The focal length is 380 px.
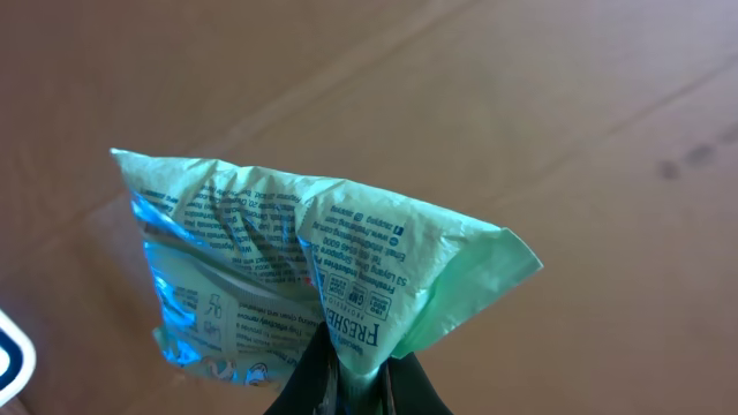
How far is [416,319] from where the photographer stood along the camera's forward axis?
0.268 ft

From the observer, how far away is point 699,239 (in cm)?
26.5

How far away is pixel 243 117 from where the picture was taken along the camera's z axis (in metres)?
0.28

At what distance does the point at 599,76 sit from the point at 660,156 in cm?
7.1

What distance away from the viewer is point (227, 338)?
4.12 inches

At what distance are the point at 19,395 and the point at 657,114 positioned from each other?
0.52m

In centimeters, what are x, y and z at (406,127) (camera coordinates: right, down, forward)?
(2.9, -5.7, 27.1)

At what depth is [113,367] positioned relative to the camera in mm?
298

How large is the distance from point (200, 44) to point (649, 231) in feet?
1.17

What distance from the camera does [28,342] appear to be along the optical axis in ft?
0.74

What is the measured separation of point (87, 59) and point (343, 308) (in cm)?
32.0

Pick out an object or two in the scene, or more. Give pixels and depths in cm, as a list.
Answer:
- crumpled green packet (290, 265): 9.6 cm

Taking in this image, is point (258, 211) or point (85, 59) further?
point (85, 59)

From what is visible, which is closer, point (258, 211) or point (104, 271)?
point (258, 211)

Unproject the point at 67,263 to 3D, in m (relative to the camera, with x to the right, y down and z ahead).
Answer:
(-0.234, 0.045, 0.290)

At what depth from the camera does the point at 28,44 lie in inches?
11.20

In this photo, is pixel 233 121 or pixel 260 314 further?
pixel 233 121

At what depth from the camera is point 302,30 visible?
10.65 inches
